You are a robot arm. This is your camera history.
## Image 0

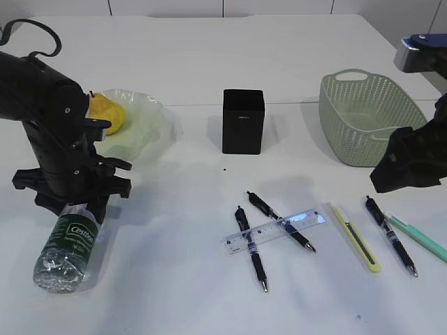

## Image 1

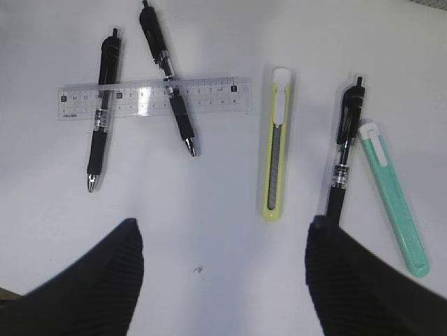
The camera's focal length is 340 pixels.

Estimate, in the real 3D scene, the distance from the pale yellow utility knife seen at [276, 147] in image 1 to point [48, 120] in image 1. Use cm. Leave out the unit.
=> 20.7
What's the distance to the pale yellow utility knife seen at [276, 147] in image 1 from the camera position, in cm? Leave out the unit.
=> 28.6
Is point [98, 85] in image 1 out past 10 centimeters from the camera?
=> Yes
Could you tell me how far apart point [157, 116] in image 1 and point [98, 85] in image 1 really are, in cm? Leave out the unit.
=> 5.8
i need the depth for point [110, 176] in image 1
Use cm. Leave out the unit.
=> 30.6
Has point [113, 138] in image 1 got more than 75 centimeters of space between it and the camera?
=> No
